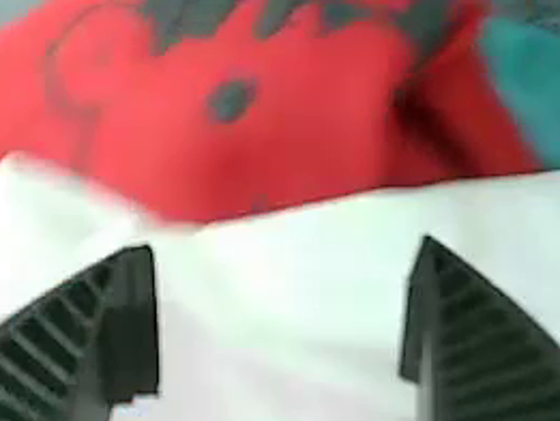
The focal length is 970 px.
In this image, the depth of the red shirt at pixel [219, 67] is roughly 0.203 m.
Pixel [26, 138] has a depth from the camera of 0.221 m.
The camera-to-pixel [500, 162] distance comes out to 0.220 m.
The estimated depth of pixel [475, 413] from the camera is 0.101 m.
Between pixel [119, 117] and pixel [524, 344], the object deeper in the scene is pixel [119, 117].
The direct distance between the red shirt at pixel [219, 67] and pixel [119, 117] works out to 0.025 m.
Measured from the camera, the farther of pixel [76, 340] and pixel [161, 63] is pixel [161, 63].
